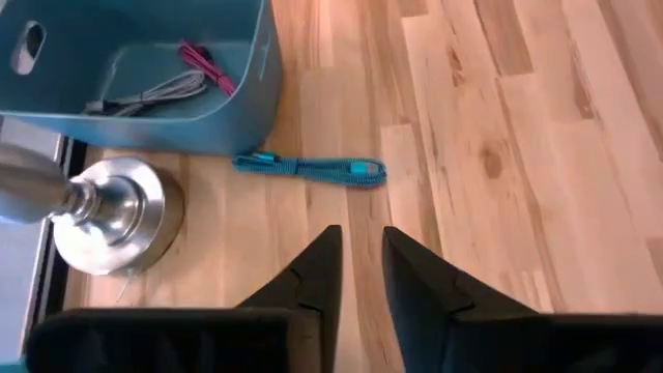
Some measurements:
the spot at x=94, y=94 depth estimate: 42.6cm
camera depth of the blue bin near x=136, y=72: 44.2cm
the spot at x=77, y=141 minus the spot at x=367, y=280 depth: 8.6cm
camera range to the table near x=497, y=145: 35.5cm
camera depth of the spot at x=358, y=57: 41.2cm
